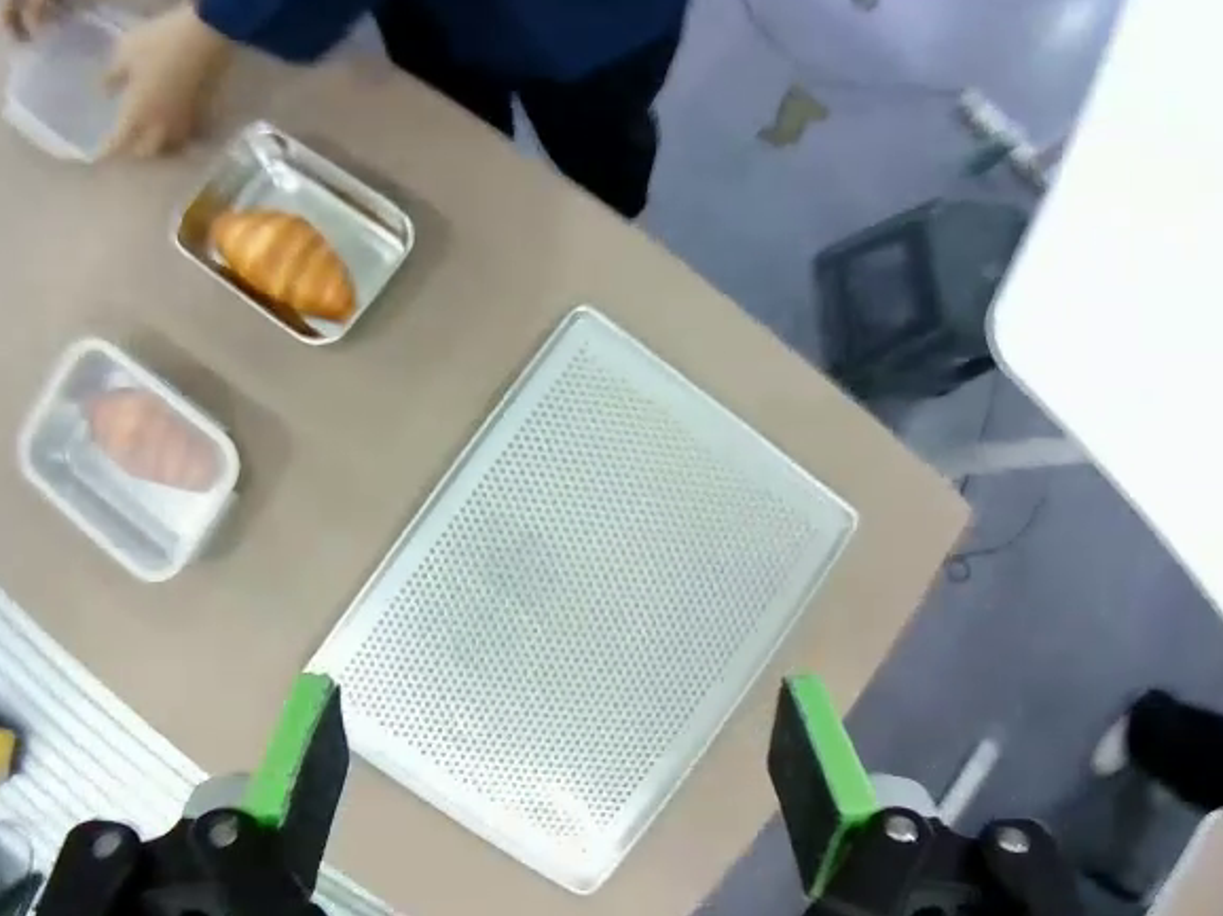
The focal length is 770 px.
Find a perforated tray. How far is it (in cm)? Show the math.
Location: (587, 593)
Edges: (433, 806), (725, 408)
Span in the image = √((725 - 433)² + (806 - 408)²) = 494 px
Physical span ≈ 41.3 cm
Distance = focal length × physical span / span in the image = 770 × 41.3 / 494 = 64.4 cm
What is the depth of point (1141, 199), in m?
0.673
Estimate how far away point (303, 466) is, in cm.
60.4
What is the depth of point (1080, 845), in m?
1.554
